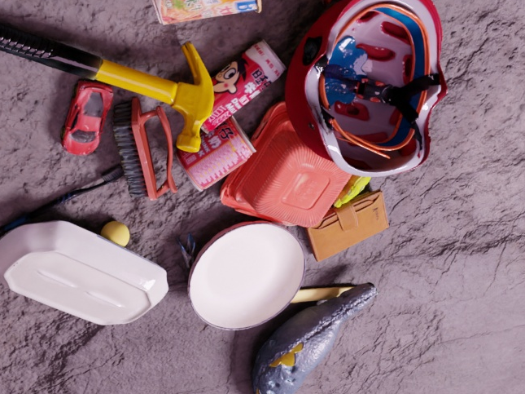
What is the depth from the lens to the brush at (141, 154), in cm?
97.5
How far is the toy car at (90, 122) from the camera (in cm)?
93.9
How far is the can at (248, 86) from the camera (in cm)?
96.2
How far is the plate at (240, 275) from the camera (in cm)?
114.7
